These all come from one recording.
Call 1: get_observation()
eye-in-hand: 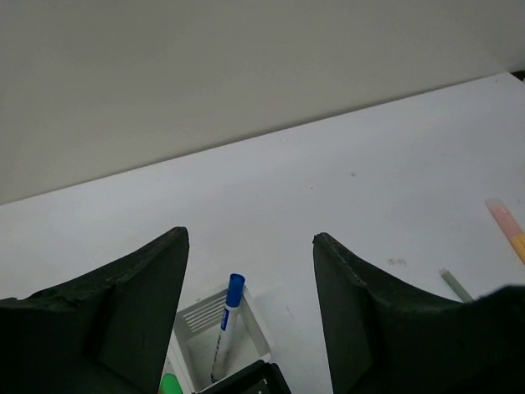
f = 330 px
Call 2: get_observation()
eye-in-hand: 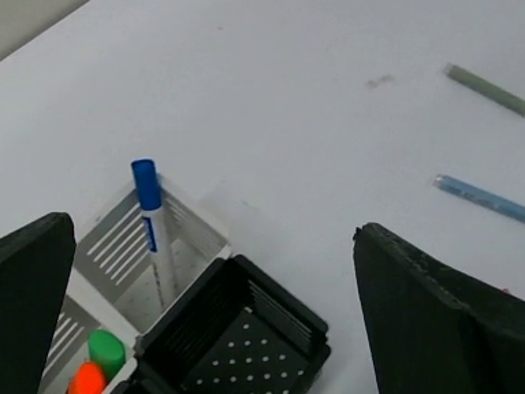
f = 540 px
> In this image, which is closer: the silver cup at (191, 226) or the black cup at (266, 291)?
For the silver cup at (191, 226) versus the black cup at (266, 291), closer to the camera is the black cup.
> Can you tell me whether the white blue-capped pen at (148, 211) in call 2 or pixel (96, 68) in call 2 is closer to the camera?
In the comparison between the white blue-capped pen at (148, 211) in call 2 and pixel (96, 68) in call 2, the closer to the camera is the white blue-capped pen at (148, 211) in call 2.
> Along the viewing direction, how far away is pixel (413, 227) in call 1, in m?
Pixel (413, 227) in call 1 is at a depth of 0.510 m.
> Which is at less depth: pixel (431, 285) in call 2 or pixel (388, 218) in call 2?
Between pixel (431, 285) in call 2 and pixel (388, 218) in call 2, the lens is nearest to pixel (431, 285) in call 2.
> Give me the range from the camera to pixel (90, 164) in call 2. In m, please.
The depth of pixel (90, 164) in call 2 is 0.483 m.
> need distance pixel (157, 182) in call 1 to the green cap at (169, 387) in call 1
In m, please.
The distance from pixel (157, 182) in call 1 to the green cap at (169, 387) in call 1 is 0.337 m.
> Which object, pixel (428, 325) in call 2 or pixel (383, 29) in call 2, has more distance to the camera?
Of pixel (428, 325) in call 2 and pixel (383, 29) in call 2, the more distant from the viewpoint is pixel (383, 29) in call 2.
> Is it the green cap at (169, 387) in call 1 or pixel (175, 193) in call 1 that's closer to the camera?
Between the green cap at (169, 387) in call 1 and pixel (175, 193) in call 1, the lens is nearest to the green cap at (169, 387) in call 1.
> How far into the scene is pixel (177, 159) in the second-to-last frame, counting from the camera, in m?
The depth of pixel (177, 159) in the second-to-last frame is 0.576 m.
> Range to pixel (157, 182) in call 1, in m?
Seen from the camera, pixel (157, 182) in call 1 lies at a depth of 0.546 m.
